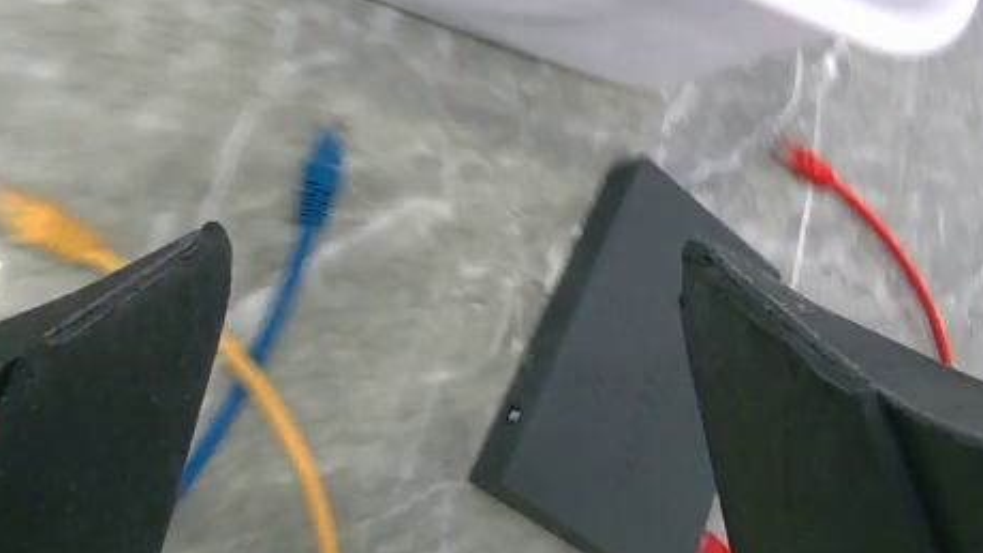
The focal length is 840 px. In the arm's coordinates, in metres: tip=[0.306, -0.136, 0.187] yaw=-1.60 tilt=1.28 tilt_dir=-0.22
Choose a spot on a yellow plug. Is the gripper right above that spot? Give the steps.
Yellow plug: at (35, 223)
Spot straight below the gripper: (204, 346)
Gap right in the picture: about -0.060 m
Gap up in the picture: about 0.032 m
Picture right, in the arm's axes = (cos(yaw), sin(yaw)) = (cos(-1.60), sin(-1.60)) = (-0.029, -1.000)
Picture up, in the arm's axes = (-sin(yaw), cos(yaw)) = (1.000, -0.029)
Move = gap right * picture right + gap up * picture up = -0.060 * (-0.029, -1.000) + 0.032 * (1.000, -0.029) = (0.034, 0.059) m
Target = tip + move = (0.306, -0.136) + (0.034, 0.059) = (0.340, -0.077) m
Distance to move = sqrt(0.034^2 + 0.059^2) = 0.068 m
Lined up (within 0.02 m)? 0.068 >= 0.02, so no
